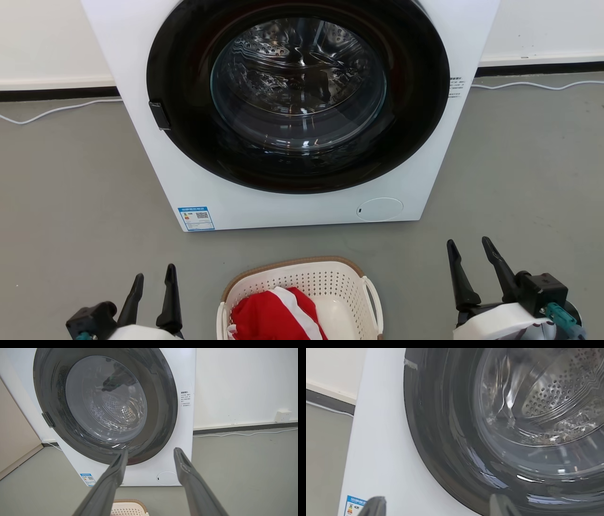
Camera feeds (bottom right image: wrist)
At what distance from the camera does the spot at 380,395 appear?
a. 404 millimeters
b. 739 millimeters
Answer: a
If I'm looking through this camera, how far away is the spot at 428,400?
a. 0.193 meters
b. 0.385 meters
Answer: b
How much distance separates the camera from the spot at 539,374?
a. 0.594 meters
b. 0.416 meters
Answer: b
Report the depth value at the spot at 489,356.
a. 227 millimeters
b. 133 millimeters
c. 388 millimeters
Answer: c
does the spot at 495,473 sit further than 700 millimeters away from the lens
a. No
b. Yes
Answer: a
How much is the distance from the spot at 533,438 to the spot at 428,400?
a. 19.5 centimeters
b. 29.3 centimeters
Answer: a
